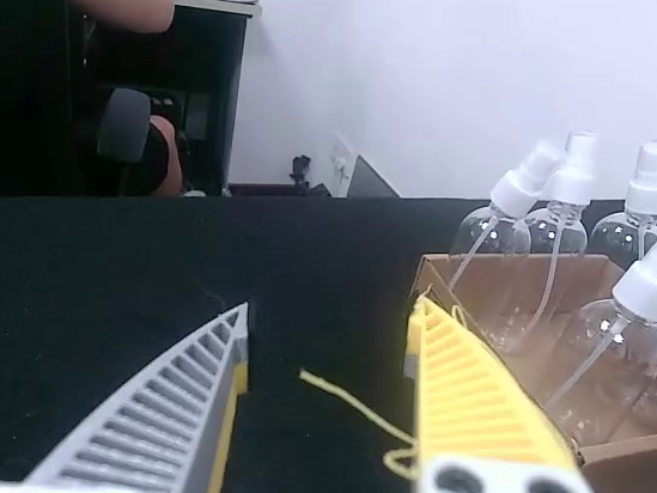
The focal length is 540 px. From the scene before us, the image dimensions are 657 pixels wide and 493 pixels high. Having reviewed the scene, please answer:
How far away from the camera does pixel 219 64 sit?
2.01 meters

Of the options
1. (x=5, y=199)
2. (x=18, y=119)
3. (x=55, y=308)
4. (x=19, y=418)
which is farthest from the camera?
(x=18, y=119)

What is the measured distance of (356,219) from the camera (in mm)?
515

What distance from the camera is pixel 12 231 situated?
39.5 centimetres

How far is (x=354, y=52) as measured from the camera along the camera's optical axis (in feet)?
5.82

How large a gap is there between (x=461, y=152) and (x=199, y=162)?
135.7cm

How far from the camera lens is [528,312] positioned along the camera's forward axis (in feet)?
1.29

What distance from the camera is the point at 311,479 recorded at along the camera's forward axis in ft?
0.89

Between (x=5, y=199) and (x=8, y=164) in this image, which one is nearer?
(x=5, y=199)

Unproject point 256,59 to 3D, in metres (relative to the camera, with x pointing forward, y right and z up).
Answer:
(2.015, -0.269, 0.702)

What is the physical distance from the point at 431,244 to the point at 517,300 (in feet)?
0.43

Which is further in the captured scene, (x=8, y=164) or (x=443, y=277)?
(x=8, y=164)

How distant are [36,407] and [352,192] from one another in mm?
1622

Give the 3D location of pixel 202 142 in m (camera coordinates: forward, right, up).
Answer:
(2.215, -0.517, 0.426)

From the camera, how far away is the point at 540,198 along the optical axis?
303 millimetres

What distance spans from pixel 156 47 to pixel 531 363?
1.93 meters

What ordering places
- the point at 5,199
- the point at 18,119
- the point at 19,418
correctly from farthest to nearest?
the point at 18,119 > the point at 5,199 > the point at 19,418

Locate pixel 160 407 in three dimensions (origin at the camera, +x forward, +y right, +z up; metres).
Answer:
(0.102, -0.031, -0.030)

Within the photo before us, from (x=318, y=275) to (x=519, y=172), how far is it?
7.01 inches

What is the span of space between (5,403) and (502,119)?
1.03m

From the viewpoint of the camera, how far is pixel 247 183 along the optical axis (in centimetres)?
227.7

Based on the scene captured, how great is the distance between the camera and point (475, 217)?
33.2cm
